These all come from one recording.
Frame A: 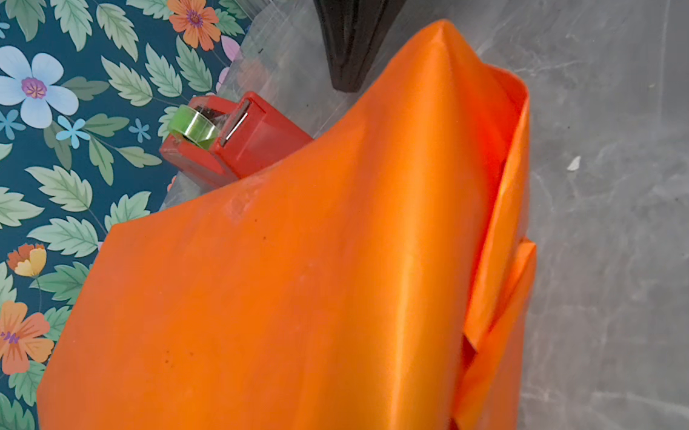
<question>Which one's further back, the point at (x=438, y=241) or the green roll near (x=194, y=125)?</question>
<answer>the green roll near (x=194, y=125)</answer>
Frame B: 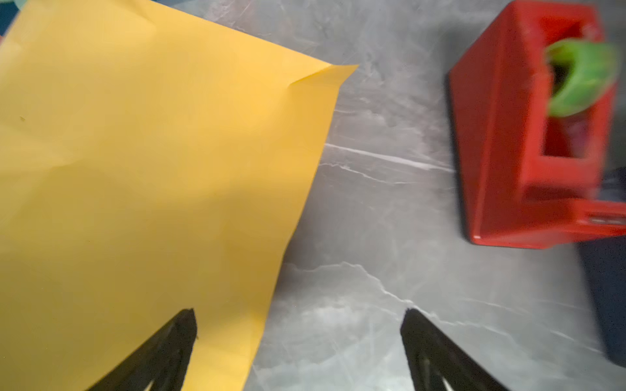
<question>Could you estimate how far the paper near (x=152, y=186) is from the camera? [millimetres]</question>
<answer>~181 mm</answer>
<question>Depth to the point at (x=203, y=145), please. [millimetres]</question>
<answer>~191 mm</answer>
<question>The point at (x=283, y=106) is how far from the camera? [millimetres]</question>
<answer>~203 mm</answer>
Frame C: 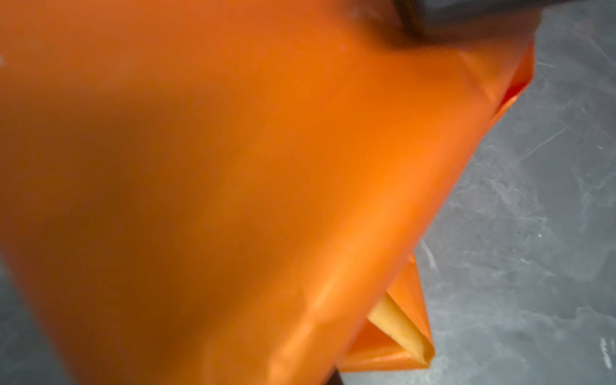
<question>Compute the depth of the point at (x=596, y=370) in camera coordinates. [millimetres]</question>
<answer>~131 mm</answer>
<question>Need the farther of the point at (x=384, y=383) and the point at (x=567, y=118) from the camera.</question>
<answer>the point at (x=567, y=118)</answer>
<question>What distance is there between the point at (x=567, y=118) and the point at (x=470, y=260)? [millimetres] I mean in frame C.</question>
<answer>~159 mm</answer>
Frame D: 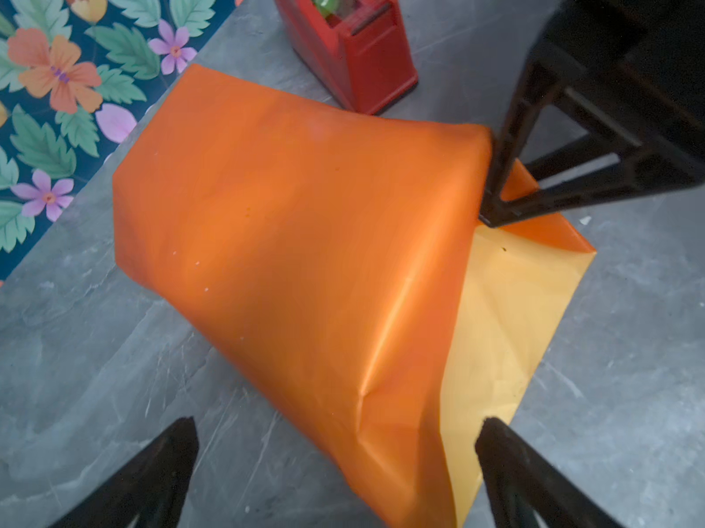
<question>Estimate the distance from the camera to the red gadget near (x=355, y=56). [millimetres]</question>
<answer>~215 mm</answer>
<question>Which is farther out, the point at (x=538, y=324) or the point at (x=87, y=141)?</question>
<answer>the point at (x=87, y=141)</answer>
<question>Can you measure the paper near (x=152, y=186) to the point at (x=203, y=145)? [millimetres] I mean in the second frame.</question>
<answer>~51 mm</answer>
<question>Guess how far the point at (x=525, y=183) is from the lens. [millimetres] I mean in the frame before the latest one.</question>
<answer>~170 mm</answer>
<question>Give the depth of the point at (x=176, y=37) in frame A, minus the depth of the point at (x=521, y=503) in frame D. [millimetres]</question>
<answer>564 mm</answer>
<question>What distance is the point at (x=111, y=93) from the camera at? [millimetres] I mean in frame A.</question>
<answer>~552 mm</answer>
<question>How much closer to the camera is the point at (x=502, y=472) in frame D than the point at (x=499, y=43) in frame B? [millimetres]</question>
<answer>69 mm</answer>
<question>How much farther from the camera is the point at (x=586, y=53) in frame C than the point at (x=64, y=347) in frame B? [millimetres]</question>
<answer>110 mm</answer>
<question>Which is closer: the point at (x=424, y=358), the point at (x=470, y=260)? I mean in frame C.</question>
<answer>the point at (x=424, y=358)</answer>
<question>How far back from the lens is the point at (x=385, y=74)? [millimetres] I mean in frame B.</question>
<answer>~214 mm</answer>
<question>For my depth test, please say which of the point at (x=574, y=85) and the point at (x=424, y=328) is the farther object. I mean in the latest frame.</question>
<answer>the point at (x=424, y=328)</answer>
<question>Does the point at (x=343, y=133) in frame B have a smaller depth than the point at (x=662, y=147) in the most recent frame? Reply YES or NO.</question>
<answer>NO</answer>
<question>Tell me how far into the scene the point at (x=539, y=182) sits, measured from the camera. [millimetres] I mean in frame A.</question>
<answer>~174 mm</answer>
